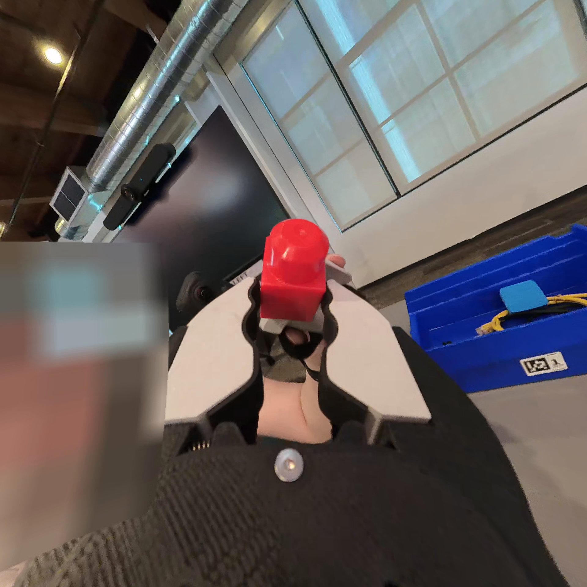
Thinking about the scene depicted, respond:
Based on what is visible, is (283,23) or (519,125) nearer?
(519,125)

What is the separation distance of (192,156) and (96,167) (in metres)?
1.978

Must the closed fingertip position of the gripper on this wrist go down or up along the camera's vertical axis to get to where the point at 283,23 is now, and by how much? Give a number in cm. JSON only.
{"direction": "up", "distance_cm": 253.4}

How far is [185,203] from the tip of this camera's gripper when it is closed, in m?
1.793

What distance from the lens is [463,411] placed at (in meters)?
0.064

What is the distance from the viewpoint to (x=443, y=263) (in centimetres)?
244.7

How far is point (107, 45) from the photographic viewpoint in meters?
2.273

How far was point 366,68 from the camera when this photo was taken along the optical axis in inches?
89.75

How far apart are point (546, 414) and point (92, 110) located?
3.998 metres

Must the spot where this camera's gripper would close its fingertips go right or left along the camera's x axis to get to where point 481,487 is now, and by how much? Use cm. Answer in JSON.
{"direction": "right", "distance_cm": 4.0}

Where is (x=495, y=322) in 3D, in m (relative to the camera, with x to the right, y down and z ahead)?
(0.350, 0.050, 0.428)

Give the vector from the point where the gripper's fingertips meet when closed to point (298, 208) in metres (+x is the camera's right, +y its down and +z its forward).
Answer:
(0.053, -0.929, 2.552)

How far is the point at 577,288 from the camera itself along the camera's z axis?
41.2 centimetres

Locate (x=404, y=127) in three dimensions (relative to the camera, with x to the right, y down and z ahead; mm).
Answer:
(1065, -1594, 2366)

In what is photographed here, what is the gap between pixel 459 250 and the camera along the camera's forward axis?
2476 mm

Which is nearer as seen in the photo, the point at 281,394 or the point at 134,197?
the point at 281,394

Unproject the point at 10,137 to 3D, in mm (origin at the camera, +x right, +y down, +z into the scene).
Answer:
(-2811, -1555, 2449)

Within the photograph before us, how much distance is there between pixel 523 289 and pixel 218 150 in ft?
5.128

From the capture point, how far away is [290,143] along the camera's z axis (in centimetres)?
273.8

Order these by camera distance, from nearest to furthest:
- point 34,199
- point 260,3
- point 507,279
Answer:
1. point 507,279
2. point 260,3
3. point 34,199

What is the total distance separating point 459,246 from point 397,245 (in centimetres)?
59.3

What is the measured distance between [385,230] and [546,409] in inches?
104.34

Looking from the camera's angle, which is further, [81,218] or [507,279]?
[81,218]

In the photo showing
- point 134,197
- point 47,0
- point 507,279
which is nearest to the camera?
point 507,279

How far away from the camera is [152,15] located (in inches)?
82.85

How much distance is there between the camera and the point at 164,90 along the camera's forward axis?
7.163 ft

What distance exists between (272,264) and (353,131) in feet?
9.728
